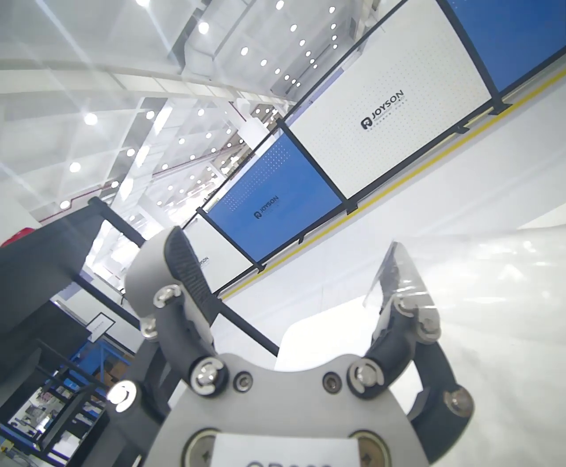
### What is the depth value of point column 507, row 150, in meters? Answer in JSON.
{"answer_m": 1.209}

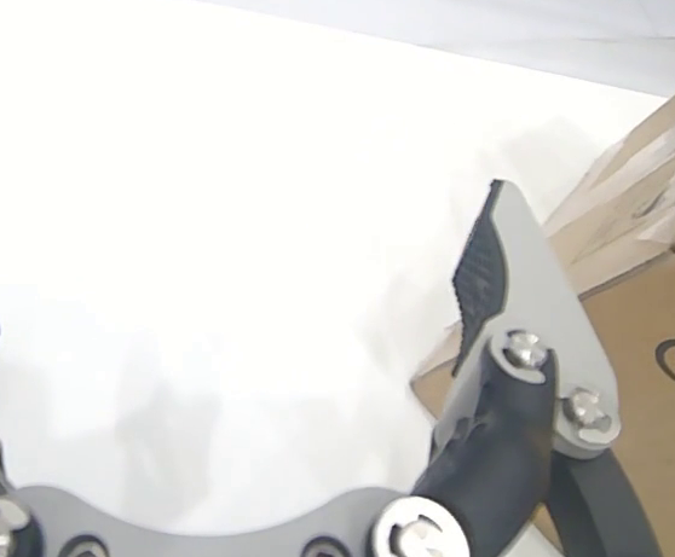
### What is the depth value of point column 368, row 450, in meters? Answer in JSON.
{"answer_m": 0.295}

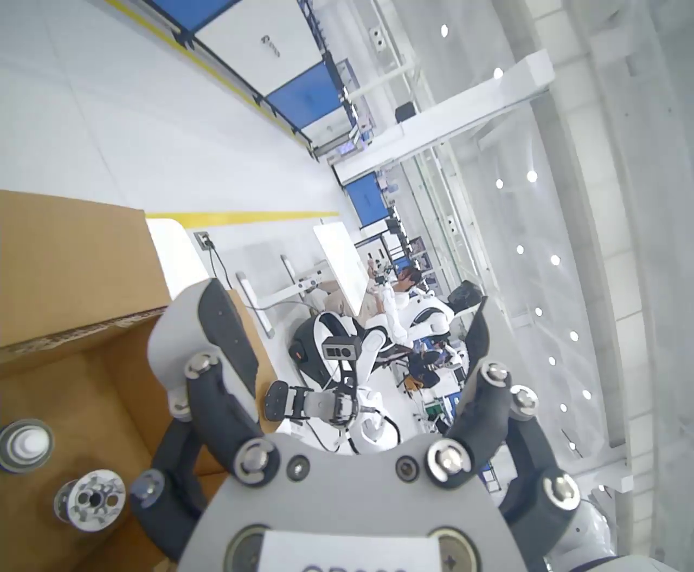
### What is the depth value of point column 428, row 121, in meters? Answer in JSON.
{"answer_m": 4.764}

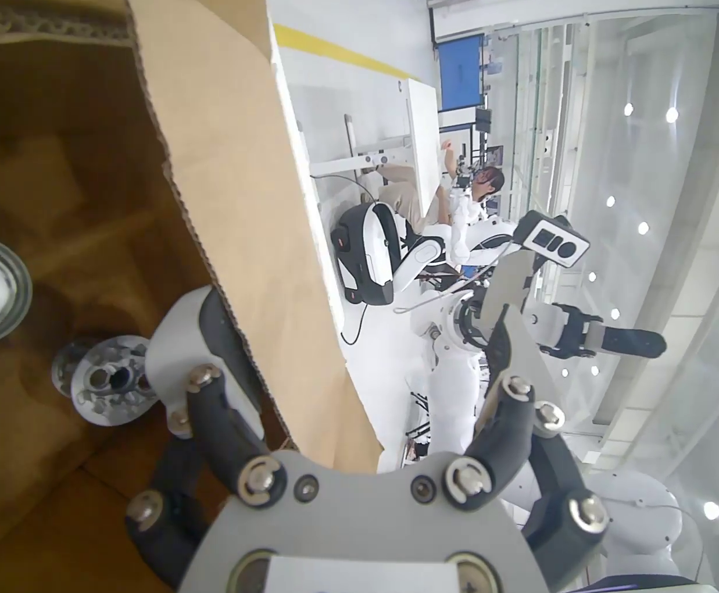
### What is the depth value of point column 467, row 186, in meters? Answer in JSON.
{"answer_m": 1.471}

